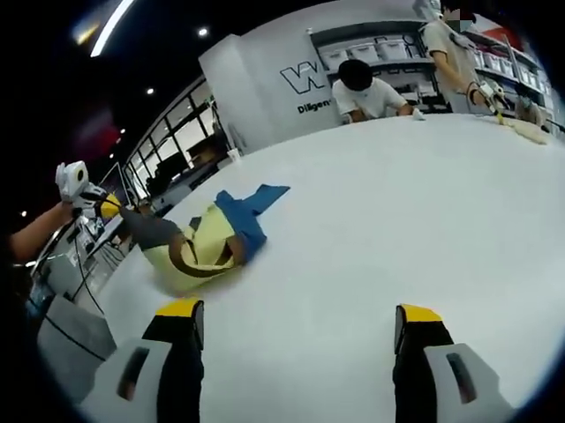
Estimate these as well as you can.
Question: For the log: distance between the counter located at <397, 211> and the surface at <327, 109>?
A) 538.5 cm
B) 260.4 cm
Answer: B

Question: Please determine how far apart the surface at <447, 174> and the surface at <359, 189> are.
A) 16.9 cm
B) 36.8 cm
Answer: A

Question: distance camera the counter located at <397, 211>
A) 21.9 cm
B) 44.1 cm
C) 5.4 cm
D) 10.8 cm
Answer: A

